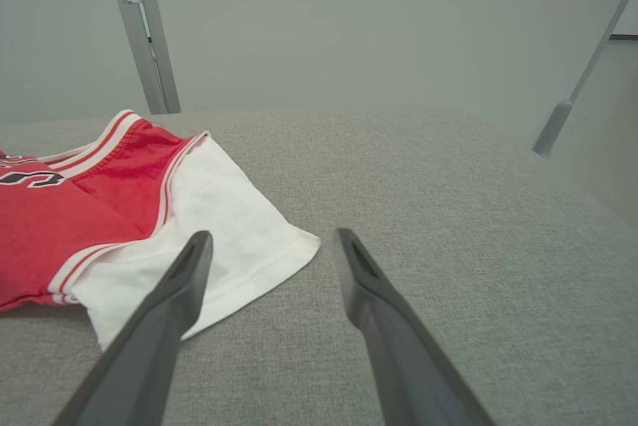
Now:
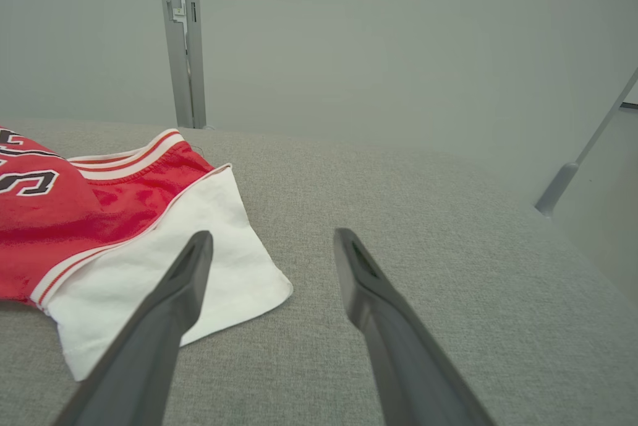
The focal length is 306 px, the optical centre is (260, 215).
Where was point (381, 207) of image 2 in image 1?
[367, 171]
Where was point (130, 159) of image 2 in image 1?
[88, 150]
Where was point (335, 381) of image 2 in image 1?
[329, 371]
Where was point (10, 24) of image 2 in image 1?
out of view
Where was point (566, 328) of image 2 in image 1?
[582, 276]
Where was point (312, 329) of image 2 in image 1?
[299, 316]
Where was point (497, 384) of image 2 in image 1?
[512, 350]
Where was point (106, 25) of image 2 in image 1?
[58, 17]
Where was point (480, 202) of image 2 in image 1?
[473, 151]
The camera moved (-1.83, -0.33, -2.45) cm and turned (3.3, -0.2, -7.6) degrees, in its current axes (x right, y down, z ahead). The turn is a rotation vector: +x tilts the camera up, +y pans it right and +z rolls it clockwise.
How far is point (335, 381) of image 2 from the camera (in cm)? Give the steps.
Same point in image 1: (329, 371)
Lens distortion: small
With the camera's turn undone = (329, 371) rotated by (-3.3, 0.2, 7.6) degrees = (309, 402)
Shift in x = 309 − 335 = -26 px
Pixels from centre = 309 − 260 = 49 px
Depth = (focal length × move right − pixels from centre × move ahead) ÷ shift = (306 × (-1.83) − 49 × (-2.45)) ÷ (-26) = (-559.98 − (-120.05)) ÷ (-26) = -439.93 ÷ (-26) = 16.9 cm
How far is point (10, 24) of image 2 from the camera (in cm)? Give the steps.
Same point in image 1: out of view, so can't triangulate
Depth ≈ 65.1 cm
